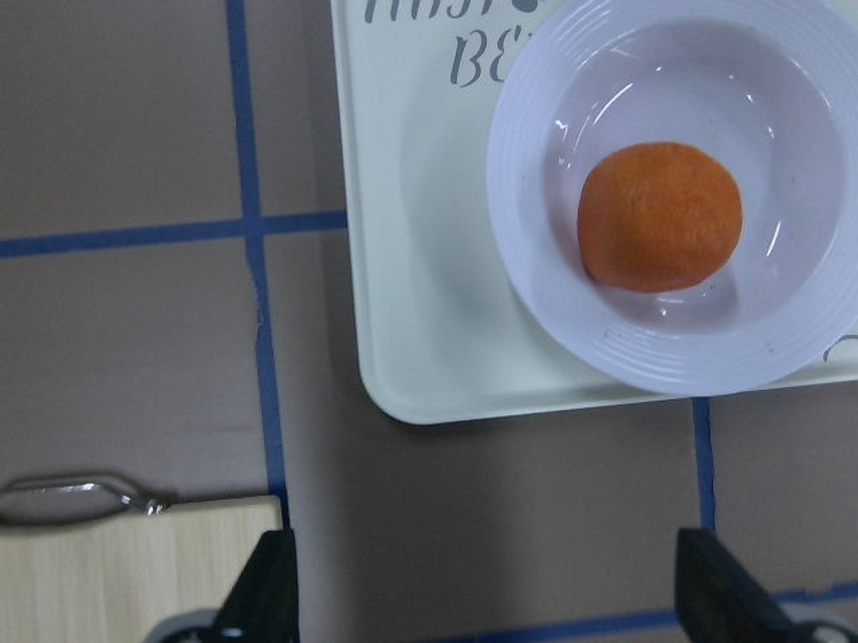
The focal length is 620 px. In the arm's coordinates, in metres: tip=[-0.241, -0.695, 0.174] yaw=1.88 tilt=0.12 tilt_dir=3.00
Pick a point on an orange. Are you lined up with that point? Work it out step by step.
Orange: at (660, 208)
Going straight down, the gripper lands at: (440, 431)
Offset right in the image ≈ 0.089 m
Offset up in the image ≈ 0.105 m
Image right, in the arm's axes = (cos(yaw), sin(yaw)) = (cos(1.88), sin(1.88)) = (-0.304, 0.953)
Image up, in the arm's axes = (-sin(yaw), cos(yaw)) = (-0.953, -0.304)
Move = offset right × image right + offset up × image up = 0.089 × (-0.304, 0.953) + 0.105 × (-0.953, -0.304) = (-0.127, 0.053) m
Target = tip + move = (-0.241, -0.695) + (-0.127, 0.053) = (-0.368, -0.642) m
Distance to move = √((-0.127)² + 0.053²) = 0.138 m
Lined up (within 0.02 m)? 0.138 ≥ 0.02, so no
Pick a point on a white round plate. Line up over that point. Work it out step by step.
White round plate: at (746, 81)
Going straight down, the gripper lands at: (440, 431)
Offset right in the image ≈ 0.160 m
Offset up in the image ≈ 0.181 m
Image right, in the arm's axes = (cos(yaw), sin(yaw)) = (cos(1.88), sin(1.88)) = (-0.304, 0.953)
Image up, in the arm's axes = (-sin(yaw), cos(yaw)) = (-0.953, -0.304)
Move = offset right × image right + offset up × image up = 0.160 × (-0.304, 0.953) + 0.181 × (-0.953, -0.304) = (-0.221, 0.097) m
Target = tip + move = (-0.241, -0.695) + (-0.221, 0.097) = (-0.462, -0.598) m
Distance to move = √((-0.221)² + 0.097²) = 0.241 m
Lined up already (within 0.02 m)? 0.241 ≥ 0.02, so no
